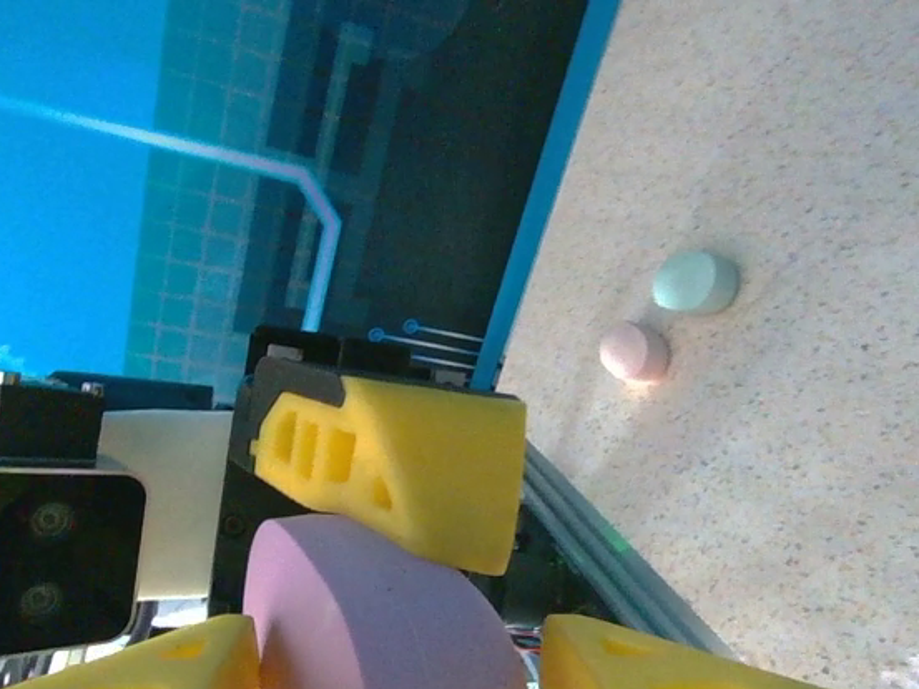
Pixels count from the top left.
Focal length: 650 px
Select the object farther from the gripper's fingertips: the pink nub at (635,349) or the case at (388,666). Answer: the pink nub
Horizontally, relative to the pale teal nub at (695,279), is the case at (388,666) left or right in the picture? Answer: left
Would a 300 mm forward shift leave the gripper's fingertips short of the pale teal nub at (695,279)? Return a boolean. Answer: true
